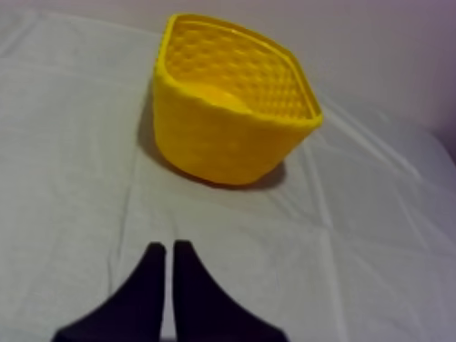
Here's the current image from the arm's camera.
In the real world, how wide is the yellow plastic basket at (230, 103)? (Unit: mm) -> 159
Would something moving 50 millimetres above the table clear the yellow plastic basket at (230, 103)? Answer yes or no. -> no
